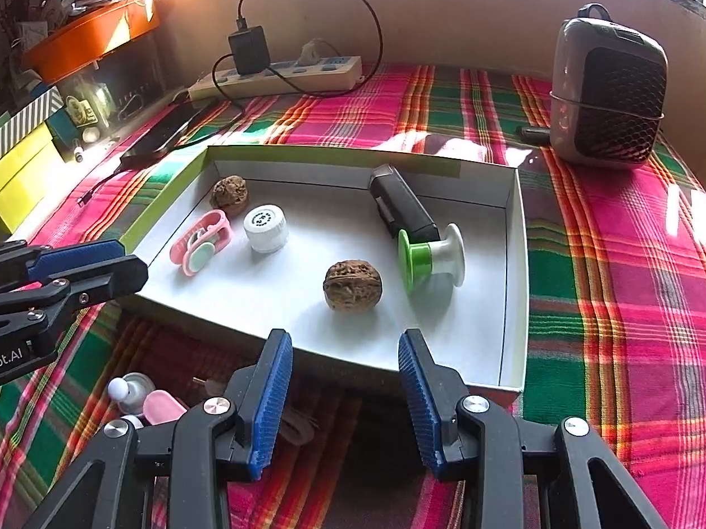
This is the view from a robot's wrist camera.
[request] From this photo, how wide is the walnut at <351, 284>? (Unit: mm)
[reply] 30 millimeters
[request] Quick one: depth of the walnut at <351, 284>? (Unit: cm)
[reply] 16.9 centimeters
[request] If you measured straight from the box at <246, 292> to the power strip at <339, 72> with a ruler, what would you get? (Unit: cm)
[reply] 31.1 centimeters
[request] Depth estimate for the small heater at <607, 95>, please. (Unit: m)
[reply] 0.190 meters
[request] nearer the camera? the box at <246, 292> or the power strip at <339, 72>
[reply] the box
